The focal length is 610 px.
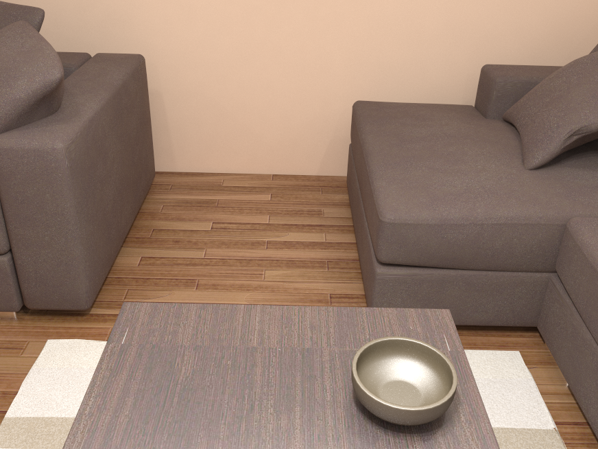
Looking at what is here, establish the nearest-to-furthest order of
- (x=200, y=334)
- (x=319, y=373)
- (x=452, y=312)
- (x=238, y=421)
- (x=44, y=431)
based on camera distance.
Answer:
(x=238, y=421) < (x=319, y=373) < (x=200, y=334) < (x=44, y=431) < (x=452, y=312)

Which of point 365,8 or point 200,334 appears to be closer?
point 200,334

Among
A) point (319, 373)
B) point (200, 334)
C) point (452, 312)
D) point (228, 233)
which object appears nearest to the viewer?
point (319, 373)

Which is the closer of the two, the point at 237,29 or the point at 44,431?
the point at 44,431

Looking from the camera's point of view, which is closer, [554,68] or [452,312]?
[452,312]

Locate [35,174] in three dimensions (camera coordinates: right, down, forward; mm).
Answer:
(-898, -172, 2065)

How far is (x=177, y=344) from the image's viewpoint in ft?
4.77

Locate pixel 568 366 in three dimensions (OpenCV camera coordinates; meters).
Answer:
(0.92, 0.48, 2.09)

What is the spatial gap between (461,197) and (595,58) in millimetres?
926

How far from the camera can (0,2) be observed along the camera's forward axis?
2641mm

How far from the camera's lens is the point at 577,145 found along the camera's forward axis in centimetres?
240

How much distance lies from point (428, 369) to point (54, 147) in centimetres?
141

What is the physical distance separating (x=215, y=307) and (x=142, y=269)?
124cm

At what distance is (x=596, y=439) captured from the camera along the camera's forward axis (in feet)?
6.44

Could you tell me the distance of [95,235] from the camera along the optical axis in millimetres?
2374

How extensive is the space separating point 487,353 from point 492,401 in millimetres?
242

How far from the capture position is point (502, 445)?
1922 mm

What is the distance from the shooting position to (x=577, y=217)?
2.11 m

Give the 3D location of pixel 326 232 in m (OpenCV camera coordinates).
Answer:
(0.14, 0.04, 3.06)

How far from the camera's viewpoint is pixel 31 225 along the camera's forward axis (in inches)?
85.1

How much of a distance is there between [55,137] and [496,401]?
1.75 meters

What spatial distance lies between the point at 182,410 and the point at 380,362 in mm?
444

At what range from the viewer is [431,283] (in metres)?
2.26
